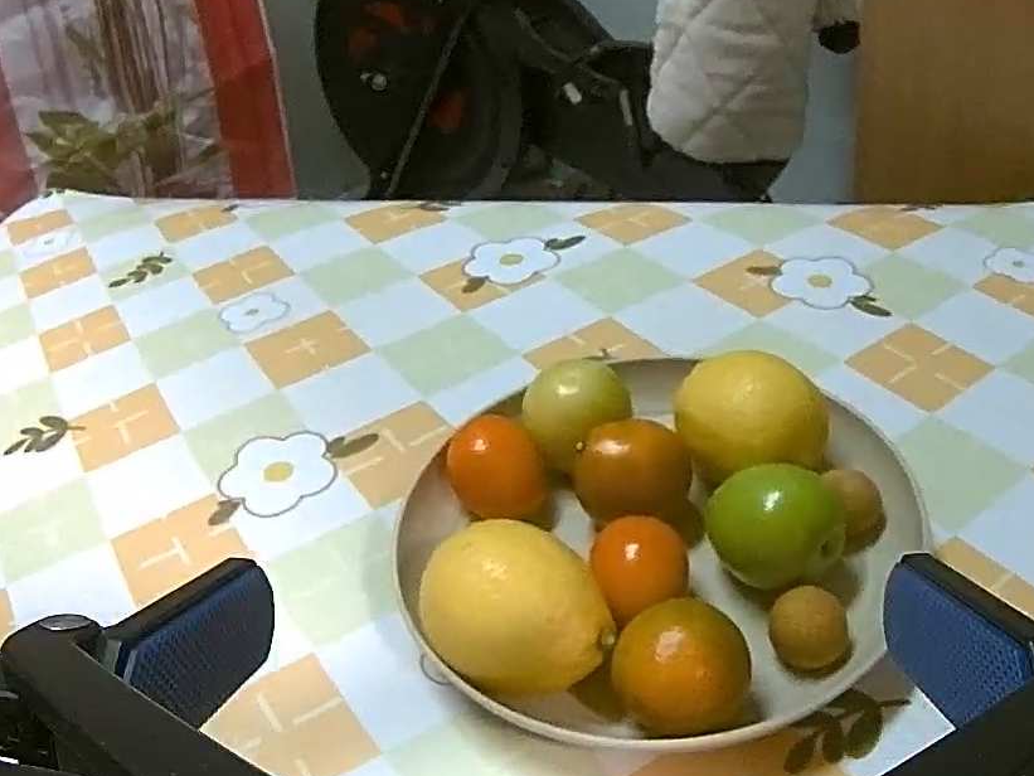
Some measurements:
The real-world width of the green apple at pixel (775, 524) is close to 5 centimetres.
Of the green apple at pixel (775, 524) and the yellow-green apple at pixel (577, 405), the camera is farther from the yellow-green apple.
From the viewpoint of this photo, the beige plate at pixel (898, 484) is 34 centimetres away.
